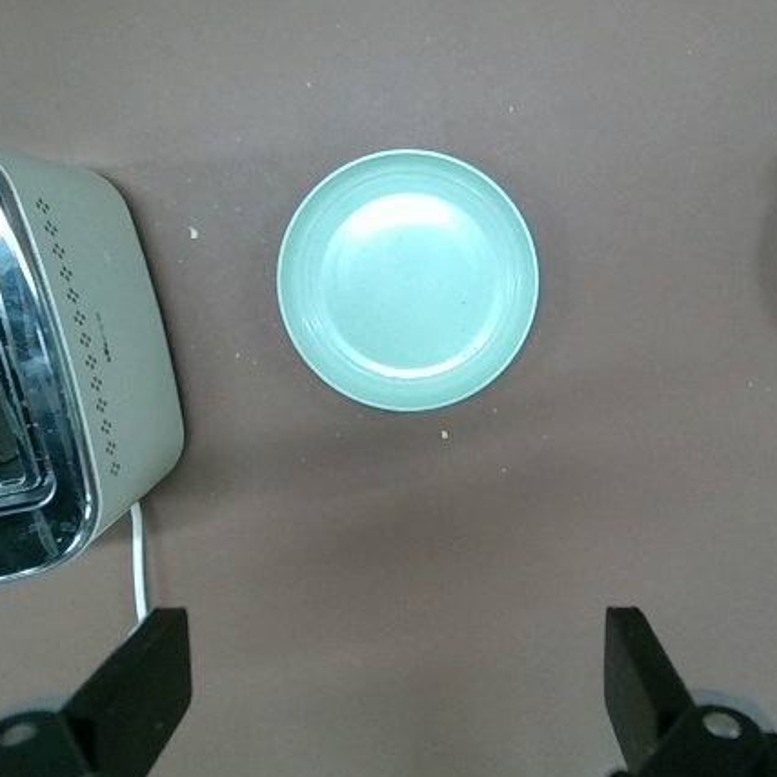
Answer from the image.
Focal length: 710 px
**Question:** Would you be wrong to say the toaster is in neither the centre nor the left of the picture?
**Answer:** Yes.

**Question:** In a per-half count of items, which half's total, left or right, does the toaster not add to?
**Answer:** Right.

